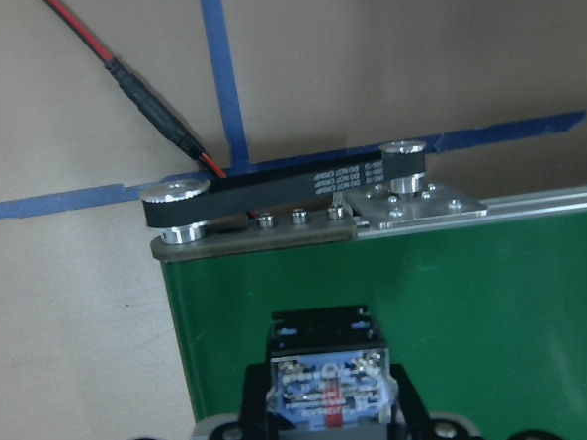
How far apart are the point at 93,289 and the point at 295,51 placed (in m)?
0.169

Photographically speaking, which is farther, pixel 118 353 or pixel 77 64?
pixel 118 353

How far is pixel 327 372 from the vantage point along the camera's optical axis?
13.9cm

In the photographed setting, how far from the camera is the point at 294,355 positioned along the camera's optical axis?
13.6 centimetres

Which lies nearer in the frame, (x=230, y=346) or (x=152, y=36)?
(x=230, y=346)

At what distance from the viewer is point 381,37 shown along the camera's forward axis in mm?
230

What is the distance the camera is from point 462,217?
0.609 feet

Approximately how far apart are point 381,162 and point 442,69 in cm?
7.5

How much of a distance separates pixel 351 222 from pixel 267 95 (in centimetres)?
8.9

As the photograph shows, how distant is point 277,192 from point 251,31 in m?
0.091

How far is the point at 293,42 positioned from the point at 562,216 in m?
0.144

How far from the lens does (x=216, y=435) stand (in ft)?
0.350

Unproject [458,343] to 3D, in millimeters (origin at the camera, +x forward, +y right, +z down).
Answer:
(202, 72, 54)

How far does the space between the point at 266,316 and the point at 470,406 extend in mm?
107

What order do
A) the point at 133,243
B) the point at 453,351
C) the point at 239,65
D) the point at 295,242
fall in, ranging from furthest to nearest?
the point at 133,243 → the point at 239,65 → the point at 453,351 → the point at 295,242

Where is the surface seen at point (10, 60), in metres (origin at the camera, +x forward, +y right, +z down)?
(0.218, -0.135, -0.076)

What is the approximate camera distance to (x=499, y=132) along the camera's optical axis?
0.249 metres

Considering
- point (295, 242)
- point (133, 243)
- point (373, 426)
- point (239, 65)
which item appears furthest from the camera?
point (133, 243)

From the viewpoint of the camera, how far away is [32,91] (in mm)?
223

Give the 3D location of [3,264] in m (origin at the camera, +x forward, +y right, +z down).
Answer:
(0.247, -0.158, 0.024)

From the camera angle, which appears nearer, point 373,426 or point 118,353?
point 373,426

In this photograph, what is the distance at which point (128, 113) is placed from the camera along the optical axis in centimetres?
22.9

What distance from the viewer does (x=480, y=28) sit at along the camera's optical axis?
23.3 centimetres
